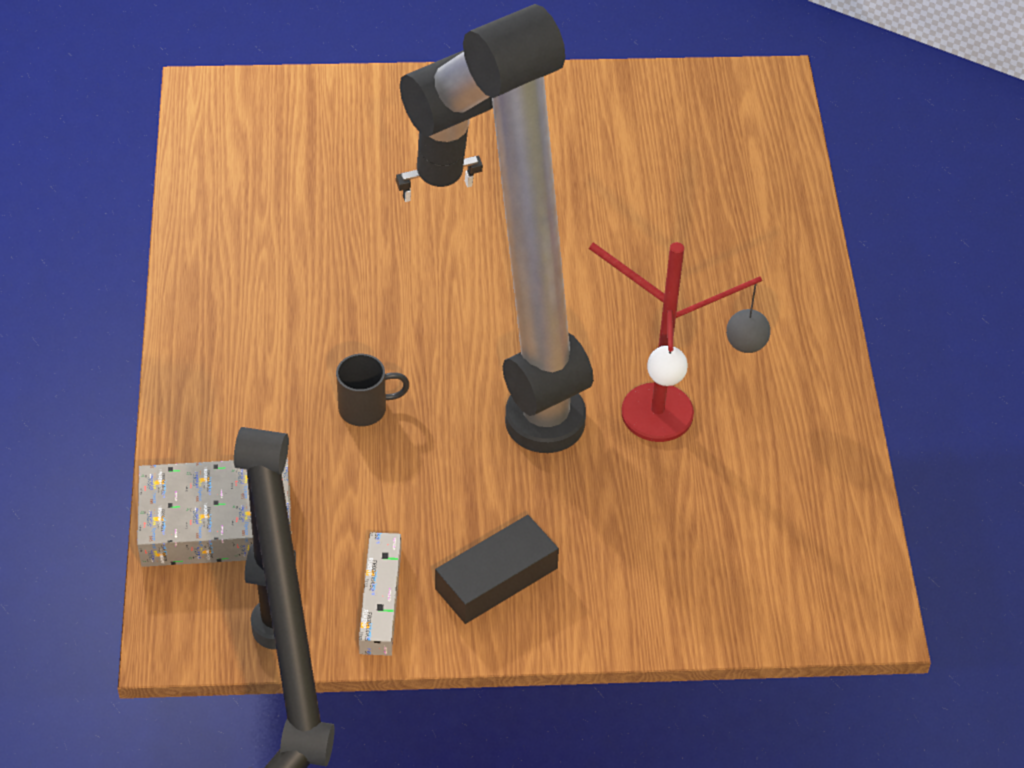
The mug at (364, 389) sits 327 centimetres from the camera.
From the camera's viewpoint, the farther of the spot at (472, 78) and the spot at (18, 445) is the spot at (18, 445).
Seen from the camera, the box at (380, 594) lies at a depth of 310 centimetres.
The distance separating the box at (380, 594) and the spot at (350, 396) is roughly 34 centimetres.
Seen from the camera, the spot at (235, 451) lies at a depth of 278 centimetres.
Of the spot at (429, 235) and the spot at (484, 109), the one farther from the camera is the spot at (429, 235).
